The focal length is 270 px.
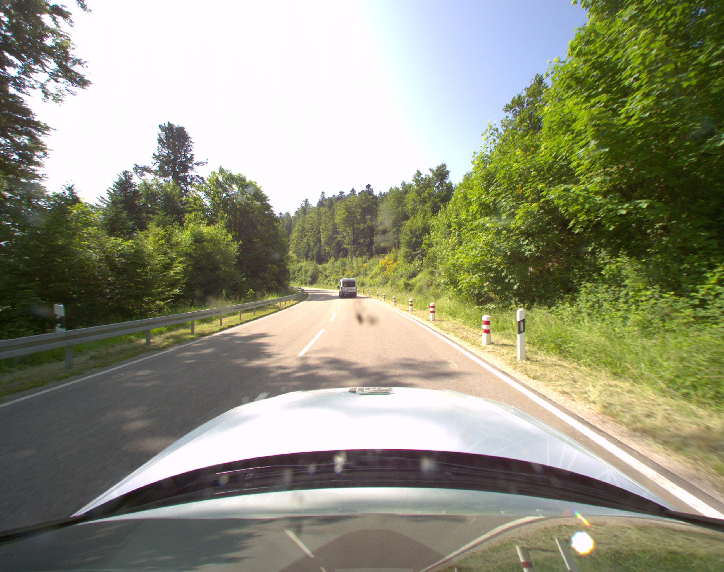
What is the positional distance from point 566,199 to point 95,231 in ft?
61.9

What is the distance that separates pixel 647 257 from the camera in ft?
21.5

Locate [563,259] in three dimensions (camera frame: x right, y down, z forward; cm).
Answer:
(635, -80, 874)

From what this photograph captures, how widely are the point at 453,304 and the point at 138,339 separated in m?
13.4

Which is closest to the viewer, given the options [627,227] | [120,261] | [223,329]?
[627,227]

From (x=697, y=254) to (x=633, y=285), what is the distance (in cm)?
136

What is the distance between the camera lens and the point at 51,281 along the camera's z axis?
9.99 meters

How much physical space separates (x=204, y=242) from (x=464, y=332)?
70.3 ft

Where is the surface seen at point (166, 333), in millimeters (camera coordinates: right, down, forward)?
(-7549, 1837, 10167)

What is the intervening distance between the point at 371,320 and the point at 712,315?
947 centimetres

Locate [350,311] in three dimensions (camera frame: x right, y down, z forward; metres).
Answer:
(-0.97, 1.62, 16.44)

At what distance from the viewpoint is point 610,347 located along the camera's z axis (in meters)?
5.16

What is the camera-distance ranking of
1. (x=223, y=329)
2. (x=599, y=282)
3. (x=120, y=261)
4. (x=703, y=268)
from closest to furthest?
(x=703, y=268), (x=599, y=282), (x=223, y=329), (x=120, y=261)

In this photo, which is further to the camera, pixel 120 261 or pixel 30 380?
pixel 120 261

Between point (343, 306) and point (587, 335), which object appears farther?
point (343, 306)

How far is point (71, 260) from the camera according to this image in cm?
954

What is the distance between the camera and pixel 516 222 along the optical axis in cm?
876

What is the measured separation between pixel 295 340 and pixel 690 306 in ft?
28.7

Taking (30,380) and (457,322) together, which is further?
(457,322)

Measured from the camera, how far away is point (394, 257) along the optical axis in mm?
72595

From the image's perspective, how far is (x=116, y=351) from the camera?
6746mm

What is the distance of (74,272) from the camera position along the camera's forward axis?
33.2 ft

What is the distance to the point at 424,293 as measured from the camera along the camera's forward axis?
21477 millimetres
